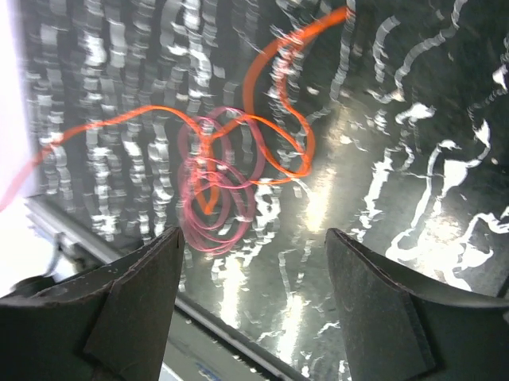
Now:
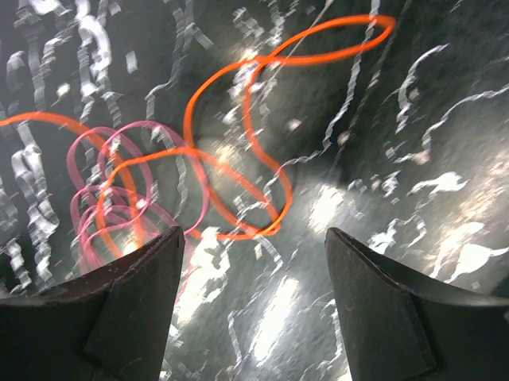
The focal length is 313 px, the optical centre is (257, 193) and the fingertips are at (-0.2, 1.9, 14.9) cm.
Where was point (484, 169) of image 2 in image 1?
[444, 97]
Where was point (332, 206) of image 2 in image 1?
[344, 145]
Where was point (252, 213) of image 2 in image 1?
[292, 162]
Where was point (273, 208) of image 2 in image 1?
[306, 155]
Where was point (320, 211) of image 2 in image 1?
[336, 151]
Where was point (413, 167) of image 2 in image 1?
[393, 106]
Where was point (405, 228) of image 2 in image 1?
[398, 156]
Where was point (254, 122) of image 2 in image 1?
[288, 94]
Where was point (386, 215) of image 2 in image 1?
[382, 145]
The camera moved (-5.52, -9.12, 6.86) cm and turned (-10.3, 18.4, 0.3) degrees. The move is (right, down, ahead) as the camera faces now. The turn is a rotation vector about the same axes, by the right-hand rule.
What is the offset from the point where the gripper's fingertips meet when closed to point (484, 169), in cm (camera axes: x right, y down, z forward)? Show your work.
In image 1: (444, 97)
Lens distortion: small
With the camera's turn undone = (444, 97) rotated by (10.3, -18.4, -0.3) degrees = (333, 47)
Disparity in x = 333 − 484 = -151 px
Pixels from centre = 333 − 257 = 76 px
Depth = (focal length × move right − pixels from centre × move ahead) ÷ disparity = (313 × (-5.52) − 76 × 6.86) ÷ (-151) = (-1727.76 − 521.36) ÷ (-151) = -2249.12 ÷ (-151) = 14.9 cm
Right of the camera ≈ 11.0 cm
Down from the camera ≈ -1.2 cm
Offset = (right, down, depth) − fingertips = (11.0, -1.2, 14.9) − (-0.2, 1.9, 14.9) = (11.2, -3.1, 0.0) cm
Between the fingers? no
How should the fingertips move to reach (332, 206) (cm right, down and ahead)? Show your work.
In image 1: (344, 145)
Lens distortion: small
With the camera's turn undone = (344, 145) rotated by (10.3, -18.4, -0.3) degrees = (242, 87)
Disparity in y = 87 − 206 = -119 px
Pixels from centre = 87 − 193 = -106 px
Depth = (focal length × move down − pixels from centre × move ahead) ÷ disparity = (313 × (-9.12) − (-106) × 6.86) ÷ (-119) = (-2854.56 − (-727.16)) ÷ (-119) = -2127.4 ÷ (-119) = 17.9 cm
Right of the camera = (x − centre x) × depth ÷ focal length = (332 − 257) × 17.9 ÷ 313 = 4.3 cm
Down from the camera = (y − centre y) × depth ÷ focal length = (206 − 193) × 17.9 ÷ 313 = 0.7 cm
Offset = (right, down, depth) − fingertips = (4.3, 0.7, 17.9) − (-0.2, 1.9, 14.9) = (4.5, -1.2, 3.0) cm
Between the fingers? no
